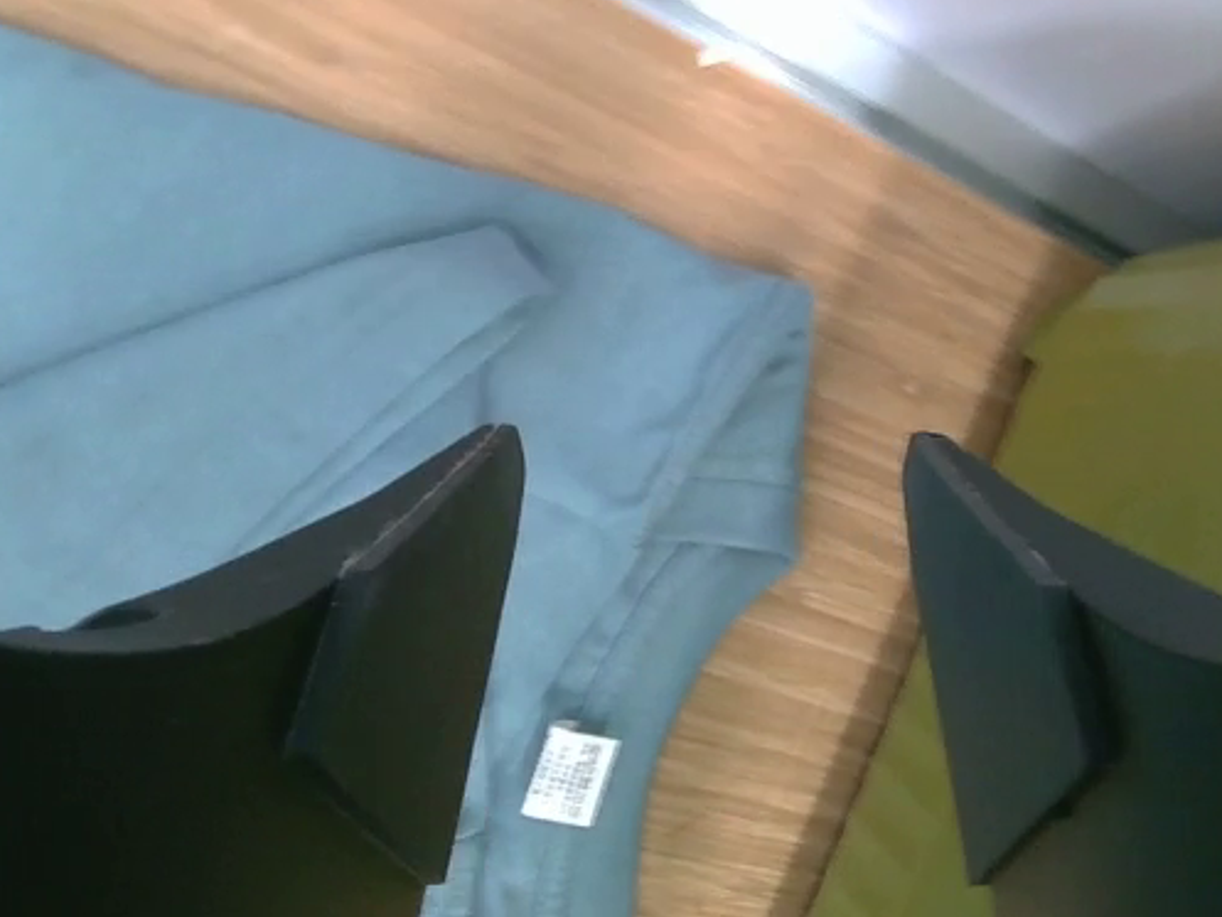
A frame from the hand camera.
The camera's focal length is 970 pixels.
Q1. Give your best guess for how wide the white label seen at column 576, row 773 is.
A1. 21 mm

